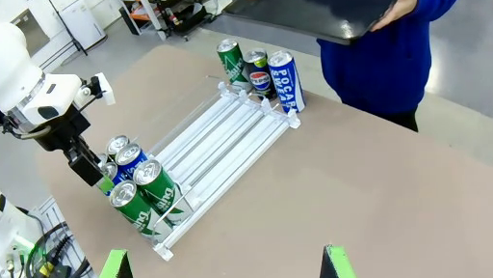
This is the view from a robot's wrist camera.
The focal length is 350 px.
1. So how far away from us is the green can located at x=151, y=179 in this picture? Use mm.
540
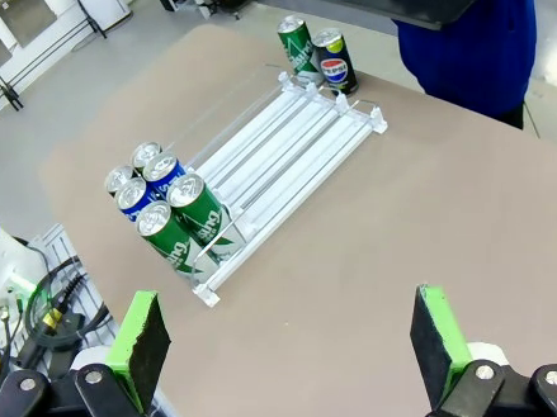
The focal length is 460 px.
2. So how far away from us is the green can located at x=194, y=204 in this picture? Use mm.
542
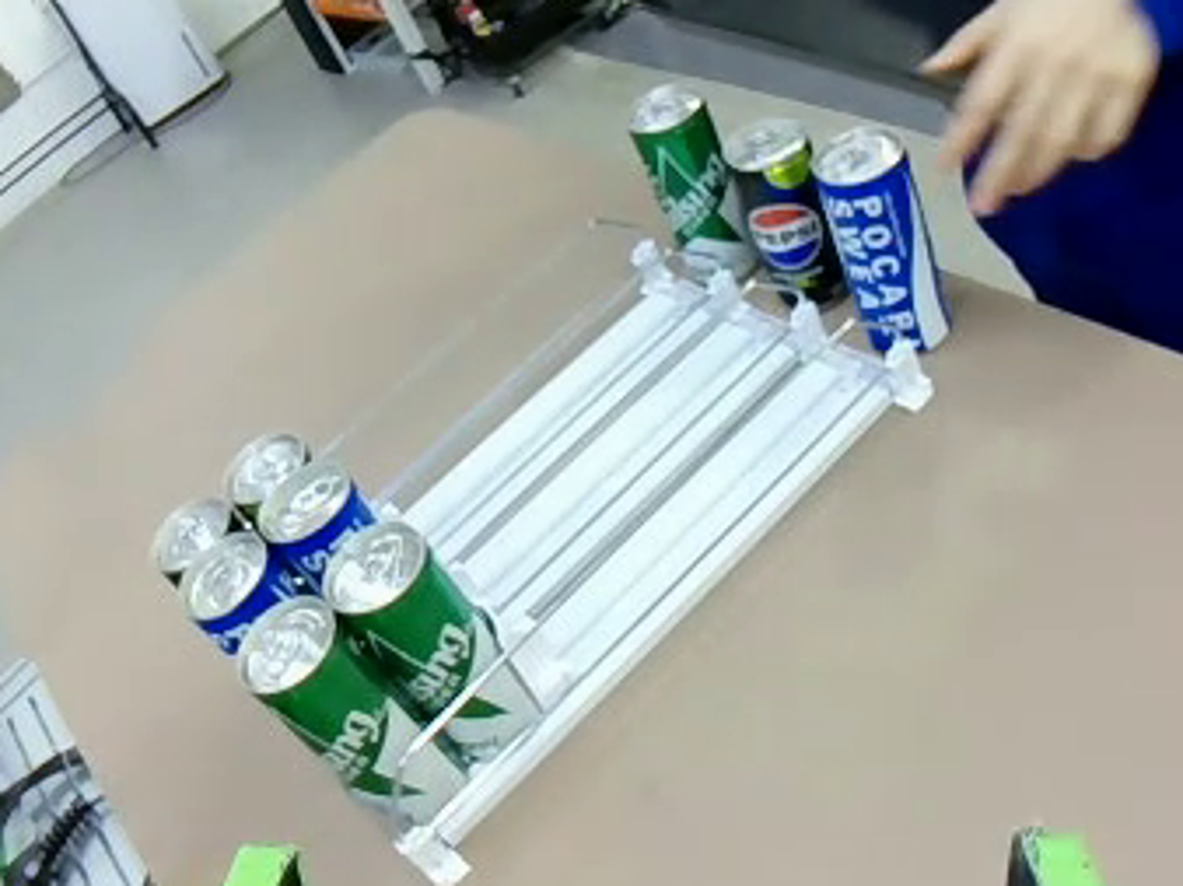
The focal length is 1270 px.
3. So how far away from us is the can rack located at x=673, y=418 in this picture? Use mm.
760
